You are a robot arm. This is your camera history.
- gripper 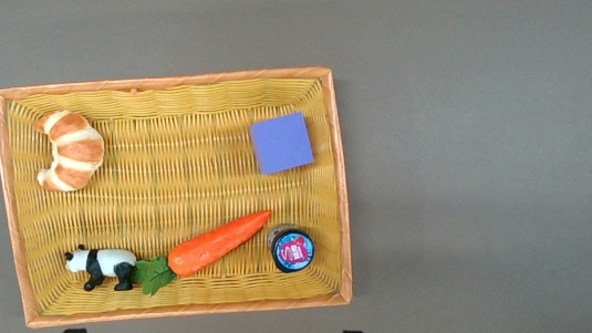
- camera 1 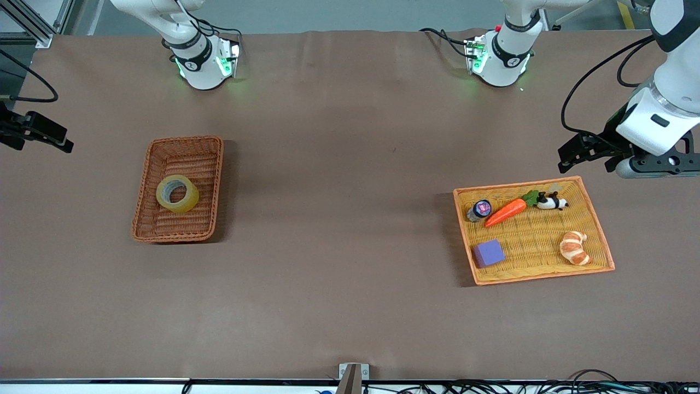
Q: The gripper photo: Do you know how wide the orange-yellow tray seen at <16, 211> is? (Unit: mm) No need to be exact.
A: 278
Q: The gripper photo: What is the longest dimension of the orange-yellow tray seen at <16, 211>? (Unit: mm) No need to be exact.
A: 402
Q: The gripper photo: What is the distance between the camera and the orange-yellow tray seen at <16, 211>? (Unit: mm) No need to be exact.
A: 508
